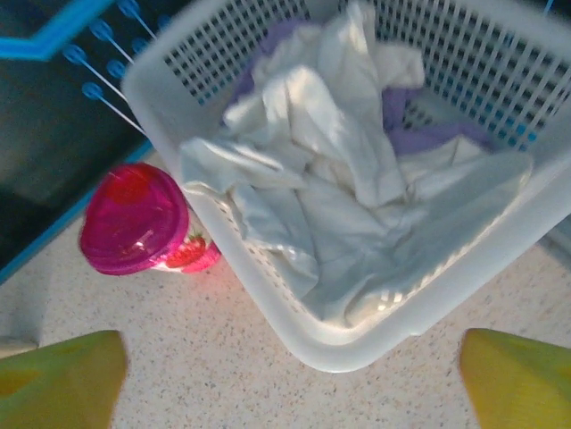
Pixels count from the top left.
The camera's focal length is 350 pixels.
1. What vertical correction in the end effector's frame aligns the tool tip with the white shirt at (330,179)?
2.8 centimetres down.
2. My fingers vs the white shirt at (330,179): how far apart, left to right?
3.4 centimetres to the right.
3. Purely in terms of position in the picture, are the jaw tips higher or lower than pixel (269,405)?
Higher.
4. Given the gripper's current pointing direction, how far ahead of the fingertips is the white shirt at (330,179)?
About 21.0 centimetres.
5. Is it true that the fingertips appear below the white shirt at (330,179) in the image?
Yes.
